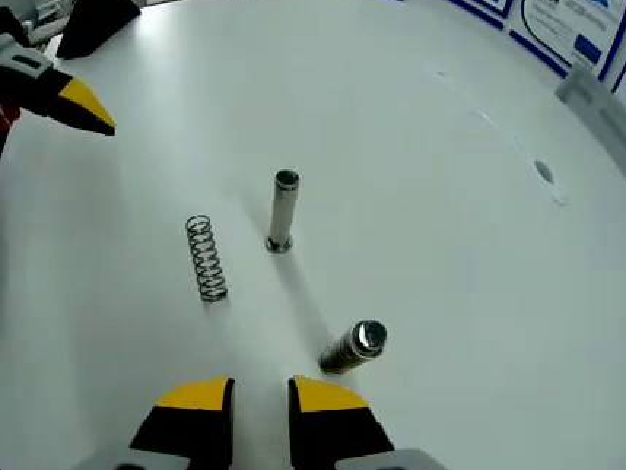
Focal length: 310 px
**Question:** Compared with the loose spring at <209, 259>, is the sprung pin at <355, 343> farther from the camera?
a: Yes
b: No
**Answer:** b

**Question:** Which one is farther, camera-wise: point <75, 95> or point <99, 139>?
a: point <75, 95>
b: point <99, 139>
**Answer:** b

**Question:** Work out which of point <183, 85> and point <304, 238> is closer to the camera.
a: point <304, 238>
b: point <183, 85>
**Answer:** a

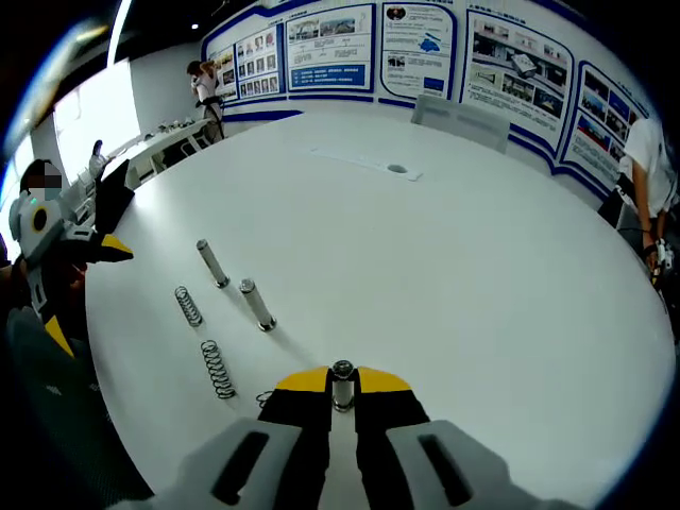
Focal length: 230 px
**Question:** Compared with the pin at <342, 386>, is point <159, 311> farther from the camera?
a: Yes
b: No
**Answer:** a

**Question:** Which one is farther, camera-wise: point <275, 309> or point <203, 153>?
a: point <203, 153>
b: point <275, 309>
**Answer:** a

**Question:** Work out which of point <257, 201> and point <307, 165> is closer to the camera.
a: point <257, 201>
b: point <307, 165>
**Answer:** a

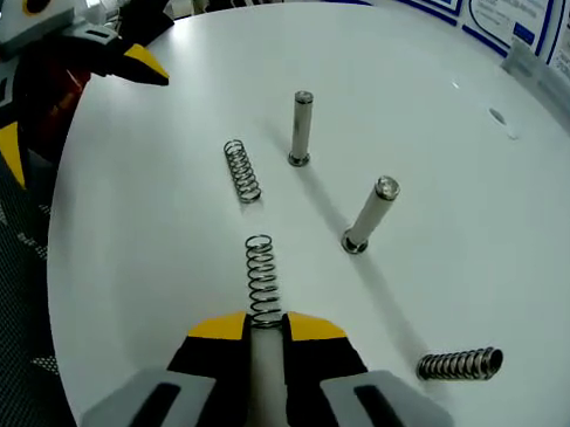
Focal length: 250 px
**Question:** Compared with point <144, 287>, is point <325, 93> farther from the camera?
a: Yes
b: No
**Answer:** a

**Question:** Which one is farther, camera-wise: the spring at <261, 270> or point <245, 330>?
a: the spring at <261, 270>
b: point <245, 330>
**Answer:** a

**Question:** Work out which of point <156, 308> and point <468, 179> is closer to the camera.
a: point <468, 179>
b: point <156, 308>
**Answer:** b

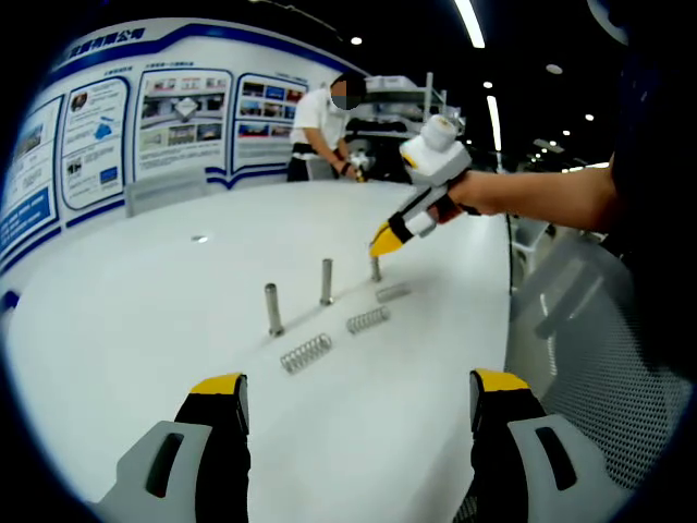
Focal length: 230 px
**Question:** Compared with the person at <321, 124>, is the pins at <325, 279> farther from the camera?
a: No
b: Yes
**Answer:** a

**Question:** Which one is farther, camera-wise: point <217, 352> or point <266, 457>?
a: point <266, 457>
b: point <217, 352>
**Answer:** b

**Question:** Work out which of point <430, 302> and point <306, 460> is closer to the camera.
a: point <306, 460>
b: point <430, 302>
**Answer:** a

